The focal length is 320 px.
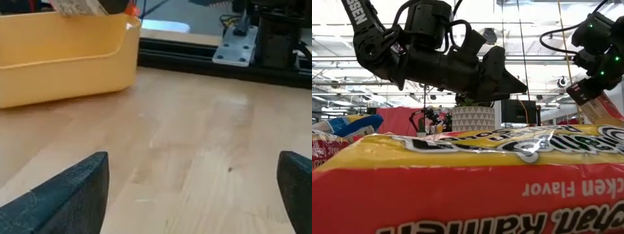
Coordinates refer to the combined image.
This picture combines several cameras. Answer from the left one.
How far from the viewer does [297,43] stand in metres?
0.409

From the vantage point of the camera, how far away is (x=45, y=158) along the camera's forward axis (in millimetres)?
296

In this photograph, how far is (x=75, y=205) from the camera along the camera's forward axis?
0.257 ft

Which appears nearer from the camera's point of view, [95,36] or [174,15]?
[95,36]

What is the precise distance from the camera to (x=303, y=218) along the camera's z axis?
8.9cm

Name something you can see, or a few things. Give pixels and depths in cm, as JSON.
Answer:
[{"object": "yellow bin", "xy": [46, 52], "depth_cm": 44.3}]

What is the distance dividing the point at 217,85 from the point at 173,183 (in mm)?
195

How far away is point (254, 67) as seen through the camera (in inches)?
16.67

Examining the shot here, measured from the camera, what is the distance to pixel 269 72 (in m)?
0.417

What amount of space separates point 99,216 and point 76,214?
0.019 m

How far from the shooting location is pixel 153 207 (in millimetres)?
244

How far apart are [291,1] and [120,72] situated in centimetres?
21.5

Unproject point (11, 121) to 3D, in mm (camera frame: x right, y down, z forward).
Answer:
(-156, 5, 350)

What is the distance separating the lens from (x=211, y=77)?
1.452 ft

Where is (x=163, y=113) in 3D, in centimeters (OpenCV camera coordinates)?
(0.9, -0.3, 36.1)

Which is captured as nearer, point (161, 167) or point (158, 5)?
point (161, 167)

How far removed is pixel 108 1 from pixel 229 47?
0.248 m

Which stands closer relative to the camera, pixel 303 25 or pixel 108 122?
pixel 108 122
